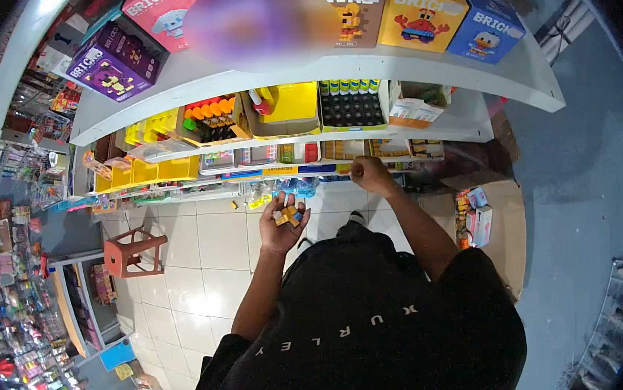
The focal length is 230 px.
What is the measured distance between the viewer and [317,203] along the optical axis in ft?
4.731

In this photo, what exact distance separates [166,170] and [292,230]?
720mm

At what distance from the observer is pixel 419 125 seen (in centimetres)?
42.8

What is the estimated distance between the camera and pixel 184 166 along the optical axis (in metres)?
0.828

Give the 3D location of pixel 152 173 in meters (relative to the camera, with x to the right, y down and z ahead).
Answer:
(-0.726, -0.108, 0.856)

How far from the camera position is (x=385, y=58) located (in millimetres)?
200

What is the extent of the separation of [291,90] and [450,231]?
571mm

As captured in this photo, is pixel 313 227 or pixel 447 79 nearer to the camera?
pixel 447 79

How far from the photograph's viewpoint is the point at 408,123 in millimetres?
423

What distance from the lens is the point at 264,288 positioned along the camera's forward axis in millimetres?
451

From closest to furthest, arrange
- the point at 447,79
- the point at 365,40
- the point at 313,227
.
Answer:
the point at 365,40 → the point at 447,79 → the point at 313,227

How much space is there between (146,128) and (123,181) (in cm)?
83.4

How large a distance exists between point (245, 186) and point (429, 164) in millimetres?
1007

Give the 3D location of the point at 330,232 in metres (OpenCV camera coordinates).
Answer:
(0.121, 0.238, 1.454)

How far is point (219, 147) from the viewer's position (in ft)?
1.516

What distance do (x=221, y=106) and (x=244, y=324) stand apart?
444 mm

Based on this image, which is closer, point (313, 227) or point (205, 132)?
point (205, 132)

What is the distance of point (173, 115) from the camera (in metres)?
0.384

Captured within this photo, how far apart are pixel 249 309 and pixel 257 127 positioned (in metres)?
0.384

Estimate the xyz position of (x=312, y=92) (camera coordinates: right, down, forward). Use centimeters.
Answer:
(0.2, -21.3, 44.0)

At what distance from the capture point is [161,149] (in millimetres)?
472

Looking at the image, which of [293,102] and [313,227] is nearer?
[293,102]

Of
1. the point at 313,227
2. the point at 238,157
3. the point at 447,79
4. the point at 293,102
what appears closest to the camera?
the point at 447,79
